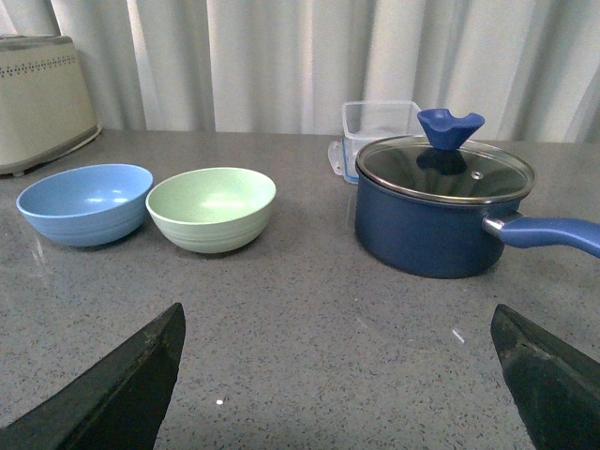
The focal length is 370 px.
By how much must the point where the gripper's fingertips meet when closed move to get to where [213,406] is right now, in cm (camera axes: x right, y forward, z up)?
(-6.5, 14.5, -9.4)

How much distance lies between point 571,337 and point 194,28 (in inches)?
29.23

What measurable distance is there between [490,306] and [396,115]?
48.2 centimetres

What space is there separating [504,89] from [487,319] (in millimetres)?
550

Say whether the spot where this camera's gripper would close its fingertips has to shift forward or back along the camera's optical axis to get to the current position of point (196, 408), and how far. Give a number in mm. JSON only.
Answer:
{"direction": "forward", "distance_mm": 143}

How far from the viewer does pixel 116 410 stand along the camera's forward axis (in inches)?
2.72

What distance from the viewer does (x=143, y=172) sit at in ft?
1.449

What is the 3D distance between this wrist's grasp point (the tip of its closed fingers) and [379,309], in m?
0.235

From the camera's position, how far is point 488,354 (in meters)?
0.282

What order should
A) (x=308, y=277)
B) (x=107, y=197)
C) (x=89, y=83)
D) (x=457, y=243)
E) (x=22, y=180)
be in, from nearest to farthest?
(x=457, y=243) < (x=308, y=277) < (x=107, y=197) < (x=22, y=180) < (x=89, y=83)

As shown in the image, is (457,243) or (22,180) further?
(22,180)

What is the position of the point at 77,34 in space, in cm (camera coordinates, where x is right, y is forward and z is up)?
(-41.5, 68.7, 36.3)

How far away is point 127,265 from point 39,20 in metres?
0.626

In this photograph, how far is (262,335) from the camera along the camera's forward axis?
298 millimetres

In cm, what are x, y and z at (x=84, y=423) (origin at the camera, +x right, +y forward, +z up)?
(-3.5, 6.1, -3.2)

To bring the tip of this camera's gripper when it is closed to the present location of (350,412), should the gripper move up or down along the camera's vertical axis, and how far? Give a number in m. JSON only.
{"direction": "down", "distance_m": 0.097}

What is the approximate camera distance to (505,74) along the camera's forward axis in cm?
67.4

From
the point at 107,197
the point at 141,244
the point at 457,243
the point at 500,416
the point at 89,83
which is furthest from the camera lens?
the point at 89,83

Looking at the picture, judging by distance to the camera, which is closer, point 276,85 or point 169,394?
point 169,394

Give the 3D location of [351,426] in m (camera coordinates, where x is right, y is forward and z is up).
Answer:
(0.032, 0.234, -0.124)

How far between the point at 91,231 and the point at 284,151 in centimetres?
38.4

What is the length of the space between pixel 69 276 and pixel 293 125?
1.767 feet

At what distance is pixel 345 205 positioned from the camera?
49.1 cm

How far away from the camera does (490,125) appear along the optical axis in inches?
28.70

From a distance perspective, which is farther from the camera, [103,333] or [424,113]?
[424,113]

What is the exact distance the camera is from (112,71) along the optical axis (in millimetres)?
748

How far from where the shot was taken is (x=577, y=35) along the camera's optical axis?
0.650m
